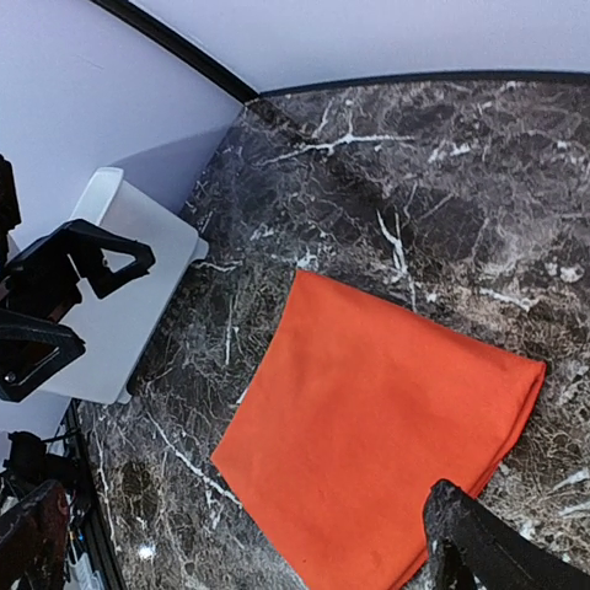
**Question:** Current distance from fingertips to the orange cloth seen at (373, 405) in millimeters? Leave out the unit.
**Answer:** 213

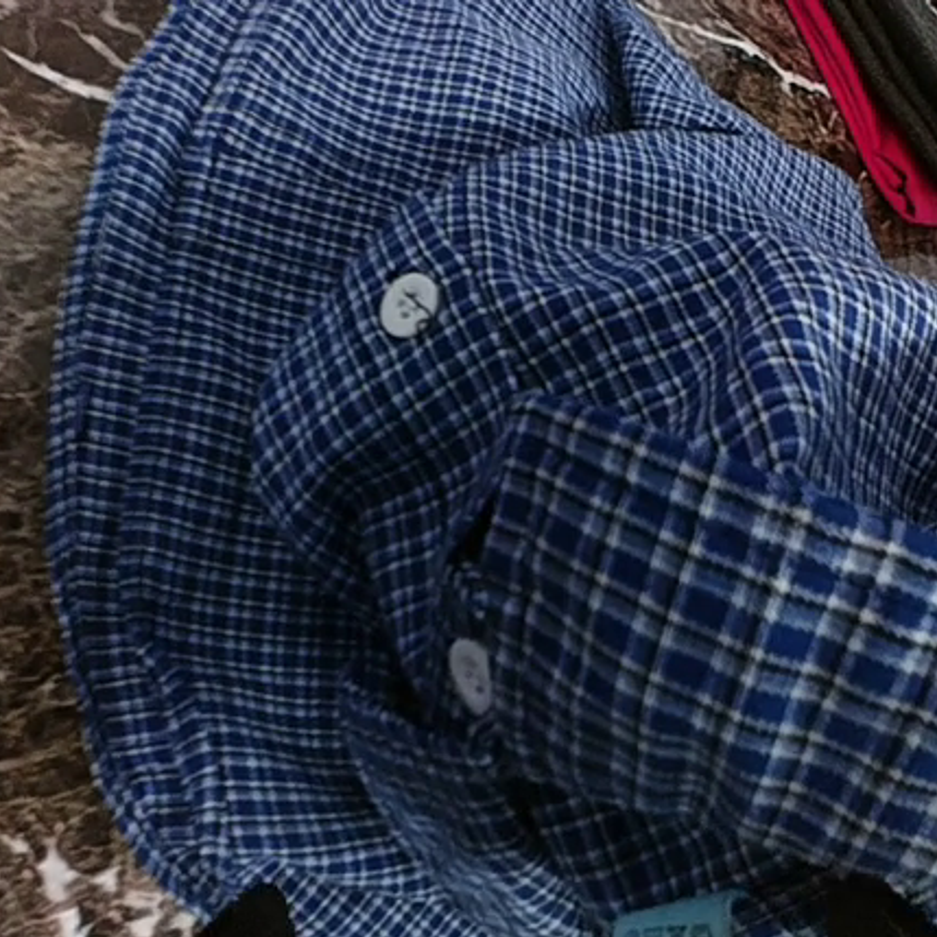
**Question:** Current distance from fingertips to the cloth seen at (800, 627) in millimeters? Leave out the unit.
**Answer:** 51

